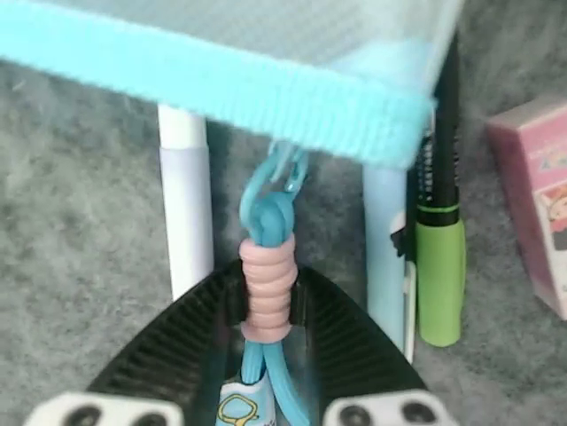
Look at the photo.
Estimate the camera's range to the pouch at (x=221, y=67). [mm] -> 59 millimeters
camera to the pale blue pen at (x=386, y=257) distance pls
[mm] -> 109 millimeters
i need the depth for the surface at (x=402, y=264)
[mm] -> 111 millimeters
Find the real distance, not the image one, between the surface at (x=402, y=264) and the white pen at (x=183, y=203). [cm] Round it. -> 6 centimeters
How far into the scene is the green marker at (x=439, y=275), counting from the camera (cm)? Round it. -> 11 centimeters
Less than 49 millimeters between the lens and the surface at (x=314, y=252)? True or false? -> False
